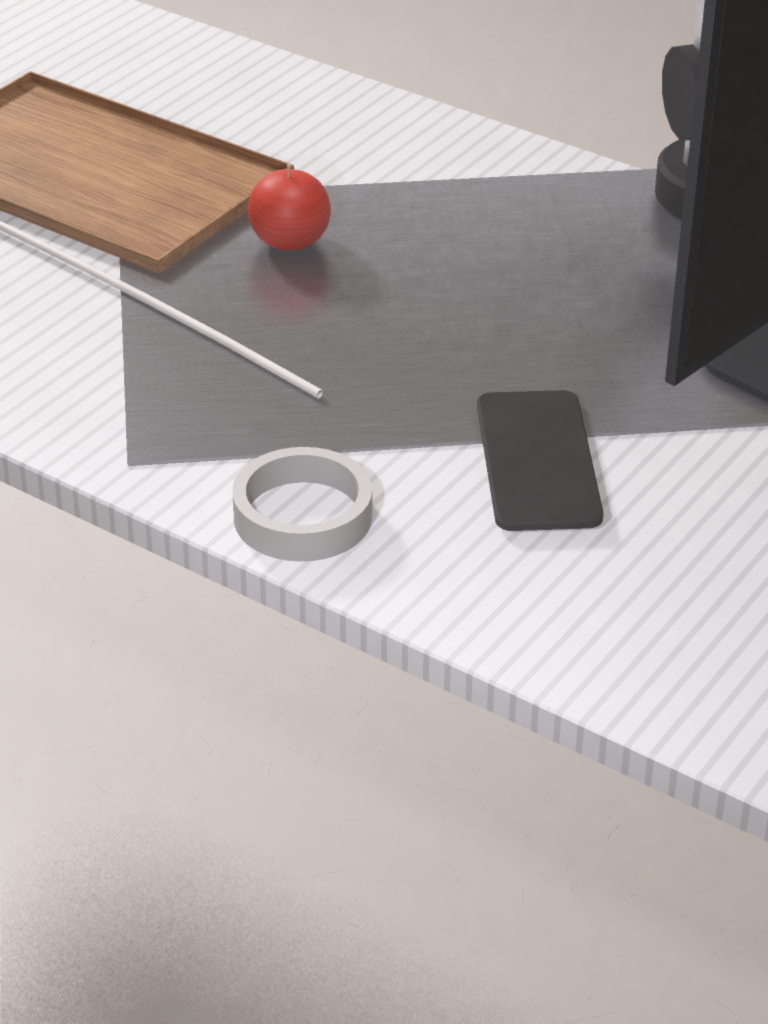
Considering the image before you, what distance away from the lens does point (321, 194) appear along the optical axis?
174.1 centimetres

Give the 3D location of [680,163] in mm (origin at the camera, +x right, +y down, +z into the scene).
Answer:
(241, -283, 1810)

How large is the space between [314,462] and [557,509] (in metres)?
0.170

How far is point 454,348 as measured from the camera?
166.3 cm

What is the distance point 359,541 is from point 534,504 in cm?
12.2

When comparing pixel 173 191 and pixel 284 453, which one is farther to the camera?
pixel 173 191

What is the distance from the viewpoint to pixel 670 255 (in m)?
1.766

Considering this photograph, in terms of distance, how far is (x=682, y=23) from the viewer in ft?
13.595

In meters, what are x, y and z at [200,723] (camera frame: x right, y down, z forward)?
(-0.221, 0.255, 2.685)

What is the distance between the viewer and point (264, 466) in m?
1.517

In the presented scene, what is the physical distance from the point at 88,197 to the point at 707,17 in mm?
683

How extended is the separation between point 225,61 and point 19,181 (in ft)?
0.904

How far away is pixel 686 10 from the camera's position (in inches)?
164.79

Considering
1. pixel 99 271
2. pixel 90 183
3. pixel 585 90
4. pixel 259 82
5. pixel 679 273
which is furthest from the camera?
pixel 585 90

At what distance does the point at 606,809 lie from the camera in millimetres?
2578

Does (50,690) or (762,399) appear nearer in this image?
(762,399)

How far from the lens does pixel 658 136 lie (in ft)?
12.502

